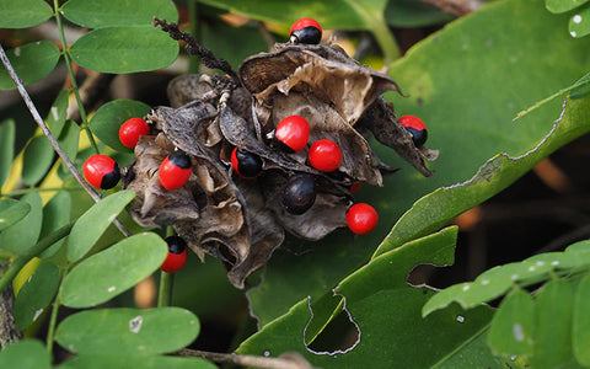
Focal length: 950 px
Depth of the cluster of red seed at (253,164) from the viewer?
17.0 centimetres
Need depth of the dried brown husk at (251,128) from the camera.
17.8 centimetres
Determine the distance from the thin twig at (196,48) to the black seed at (299,193).
3.4 centimetres
